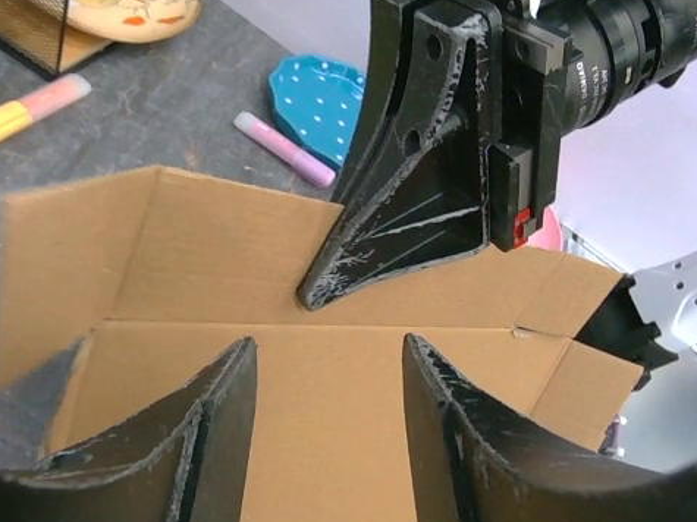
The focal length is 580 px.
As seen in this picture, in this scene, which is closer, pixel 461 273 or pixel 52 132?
pixel 461 273

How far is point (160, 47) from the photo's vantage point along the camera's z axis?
61.2 centimetres

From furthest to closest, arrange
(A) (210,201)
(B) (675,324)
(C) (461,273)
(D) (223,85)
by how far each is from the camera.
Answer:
(D) (223,85) → (B) (675,324) → (C) (461,273) → (A) (210,201)

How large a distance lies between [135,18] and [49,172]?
0.705 feet

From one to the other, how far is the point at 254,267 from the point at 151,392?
0.06 metres

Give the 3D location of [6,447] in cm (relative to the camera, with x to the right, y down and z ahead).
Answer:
(-20.3, 11.1, 33.1)

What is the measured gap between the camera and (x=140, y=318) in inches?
7.81

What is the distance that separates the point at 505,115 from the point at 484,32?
36mm

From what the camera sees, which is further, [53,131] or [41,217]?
[53,131]

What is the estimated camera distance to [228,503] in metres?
0.11

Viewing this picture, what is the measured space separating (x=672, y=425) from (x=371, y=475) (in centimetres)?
48.4

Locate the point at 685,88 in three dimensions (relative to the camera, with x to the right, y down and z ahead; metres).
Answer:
(0.379, -0.194, 0.655)

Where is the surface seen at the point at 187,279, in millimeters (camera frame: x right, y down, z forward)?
(-56, 6, 199)

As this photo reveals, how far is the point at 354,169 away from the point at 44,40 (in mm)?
430

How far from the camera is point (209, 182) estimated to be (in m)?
0.18

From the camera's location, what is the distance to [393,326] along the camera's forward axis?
11.19 inches

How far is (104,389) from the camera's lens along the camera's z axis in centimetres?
20.6

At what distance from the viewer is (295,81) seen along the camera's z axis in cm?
68.2

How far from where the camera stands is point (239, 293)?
8.56 inches

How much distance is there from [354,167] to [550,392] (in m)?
0.26

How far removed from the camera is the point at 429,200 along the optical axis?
23.1 centimetres

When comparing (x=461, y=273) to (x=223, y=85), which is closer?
(x=461, y=273)

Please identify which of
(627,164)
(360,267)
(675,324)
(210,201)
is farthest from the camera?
(627,164)
